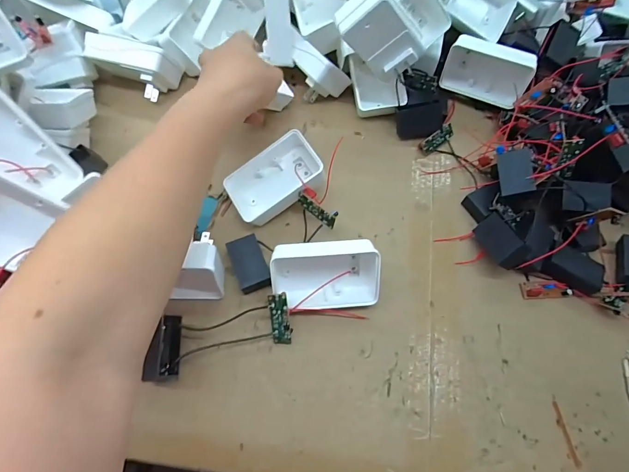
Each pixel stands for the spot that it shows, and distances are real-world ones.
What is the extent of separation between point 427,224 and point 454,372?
5.50 inches

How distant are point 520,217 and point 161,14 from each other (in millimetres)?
441

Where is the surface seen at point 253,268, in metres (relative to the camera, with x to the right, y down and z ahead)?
(-0.054, 0.029, 0.323)

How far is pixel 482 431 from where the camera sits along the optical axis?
0.930 ft

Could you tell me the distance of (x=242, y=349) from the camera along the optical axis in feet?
1.012

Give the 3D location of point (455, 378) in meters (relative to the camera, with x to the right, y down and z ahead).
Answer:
(0.119, 0.121, 0.301)

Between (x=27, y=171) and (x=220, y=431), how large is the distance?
0.253 m

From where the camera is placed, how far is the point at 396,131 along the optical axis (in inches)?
16.03

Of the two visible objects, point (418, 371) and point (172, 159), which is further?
point (418, 371)

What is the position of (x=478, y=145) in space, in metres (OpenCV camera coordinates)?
(0.182, -0.101, 0.391)

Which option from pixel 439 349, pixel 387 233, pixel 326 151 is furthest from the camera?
pixel 326 151

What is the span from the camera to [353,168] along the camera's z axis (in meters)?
0.392

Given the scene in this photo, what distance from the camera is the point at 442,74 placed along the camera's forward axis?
1.362ft

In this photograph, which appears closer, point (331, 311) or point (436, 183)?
point (331, 311)

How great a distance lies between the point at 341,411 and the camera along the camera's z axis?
28.9 centimetres

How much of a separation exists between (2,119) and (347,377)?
33.8cm

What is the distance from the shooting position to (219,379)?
299 mm

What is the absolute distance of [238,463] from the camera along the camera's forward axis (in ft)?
0.898

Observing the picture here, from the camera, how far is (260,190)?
1.194ft

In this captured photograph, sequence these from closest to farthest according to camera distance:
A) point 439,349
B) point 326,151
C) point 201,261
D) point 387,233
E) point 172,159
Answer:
point 172,159 → point 201,261 → point 439,349 → point 387,233 → point 326,151

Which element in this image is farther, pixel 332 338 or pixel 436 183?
pixel 436 183

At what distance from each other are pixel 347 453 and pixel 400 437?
44 millimetres

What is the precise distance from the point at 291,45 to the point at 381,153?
0.155 metres
